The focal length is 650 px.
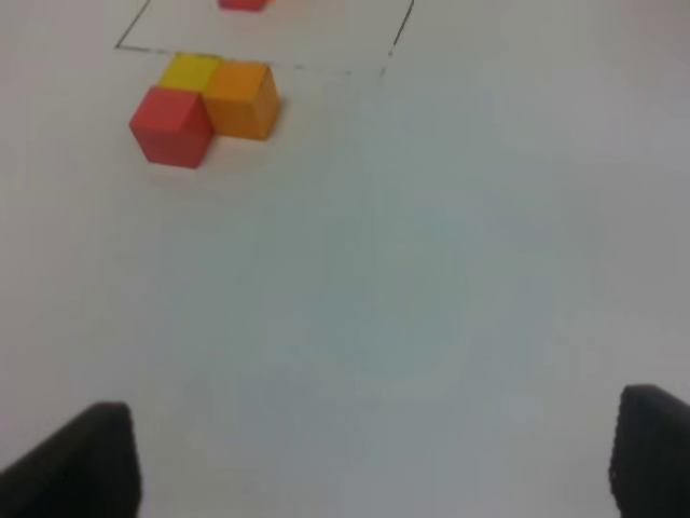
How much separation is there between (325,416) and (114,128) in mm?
315

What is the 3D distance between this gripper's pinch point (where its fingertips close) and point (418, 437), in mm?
251

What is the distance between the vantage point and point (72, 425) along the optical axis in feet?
0.348

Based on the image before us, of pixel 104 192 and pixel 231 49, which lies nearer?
pixel 104 192

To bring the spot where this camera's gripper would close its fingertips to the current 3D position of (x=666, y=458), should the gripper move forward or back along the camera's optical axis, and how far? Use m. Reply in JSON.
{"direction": "back", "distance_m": 0.020}

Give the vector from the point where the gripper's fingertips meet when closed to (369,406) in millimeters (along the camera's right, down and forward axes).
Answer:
(11, 51, 253)

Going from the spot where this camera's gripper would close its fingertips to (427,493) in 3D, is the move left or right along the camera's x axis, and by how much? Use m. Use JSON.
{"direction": "right", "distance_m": 0.040}

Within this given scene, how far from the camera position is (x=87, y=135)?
0.541 m

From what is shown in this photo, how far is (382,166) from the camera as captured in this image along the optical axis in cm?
48.1

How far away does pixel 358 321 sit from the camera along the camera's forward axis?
0.407 m

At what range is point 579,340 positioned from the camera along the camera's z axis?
38.1 centimetres

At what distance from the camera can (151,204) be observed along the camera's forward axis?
0.487 m

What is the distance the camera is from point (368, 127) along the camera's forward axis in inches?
19.95

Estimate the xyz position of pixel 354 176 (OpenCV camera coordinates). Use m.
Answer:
(0.009, -0.064, 0.479)

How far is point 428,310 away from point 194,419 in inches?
6.11

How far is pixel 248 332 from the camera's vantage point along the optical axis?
0.412m

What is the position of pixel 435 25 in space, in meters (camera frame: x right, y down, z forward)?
(0.081, -0.207, 0.570)

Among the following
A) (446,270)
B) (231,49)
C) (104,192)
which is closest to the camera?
(446,270)

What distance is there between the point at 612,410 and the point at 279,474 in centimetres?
18.4

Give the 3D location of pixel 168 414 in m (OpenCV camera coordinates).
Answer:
(-0.103, 0.090, 0.386)

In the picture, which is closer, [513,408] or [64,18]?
[513,408]

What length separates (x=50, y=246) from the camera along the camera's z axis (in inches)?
18.71

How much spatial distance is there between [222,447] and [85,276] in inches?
6.65

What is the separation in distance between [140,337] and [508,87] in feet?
1.091

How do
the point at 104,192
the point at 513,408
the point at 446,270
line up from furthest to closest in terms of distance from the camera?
the point at 104,192
the point at 446,270
the point at 513,408

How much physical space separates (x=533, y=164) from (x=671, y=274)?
12.0cm
